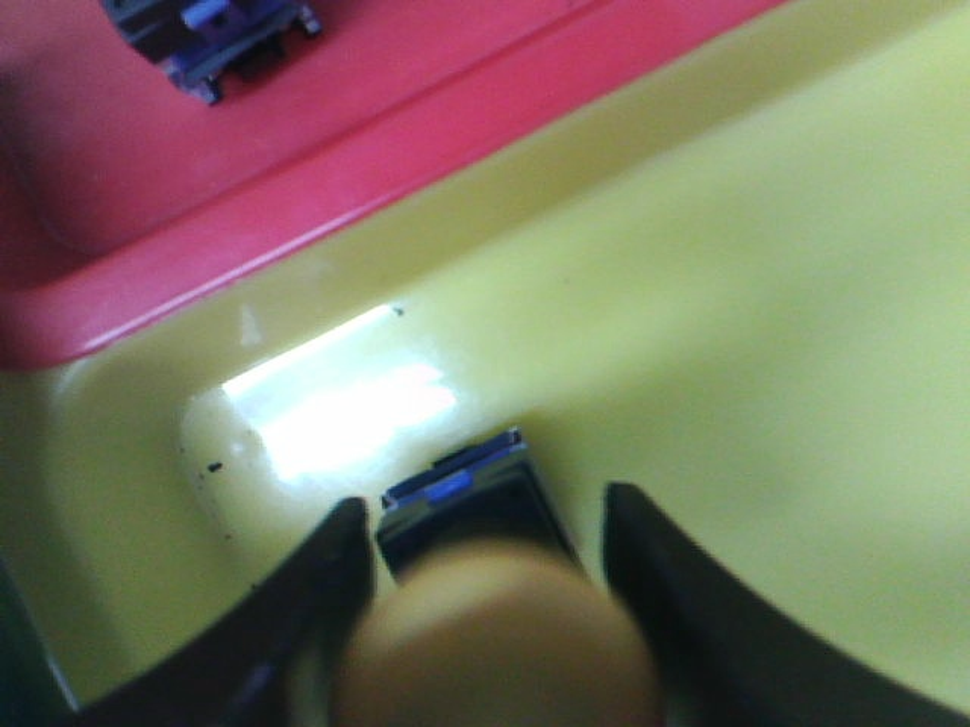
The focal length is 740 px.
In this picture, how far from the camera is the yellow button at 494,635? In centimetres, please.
About 8.6 cm.
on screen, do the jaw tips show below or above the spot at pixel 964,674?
Above.
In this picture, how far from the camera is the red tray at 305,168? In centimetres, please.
About 13.3 cm.
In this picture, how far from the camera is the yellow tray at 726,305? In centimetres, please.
About 16.2 cm.
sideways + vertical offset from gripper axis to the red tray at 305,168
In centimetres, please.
3.4 cm to the left; 5.4 cm up.
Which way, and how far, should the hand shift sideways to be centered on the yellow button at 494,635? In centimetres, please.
0.1 cm to the left.
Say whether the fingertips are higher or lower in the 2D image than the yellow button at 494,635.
Higher.
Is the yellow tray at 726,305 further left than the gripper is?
No.
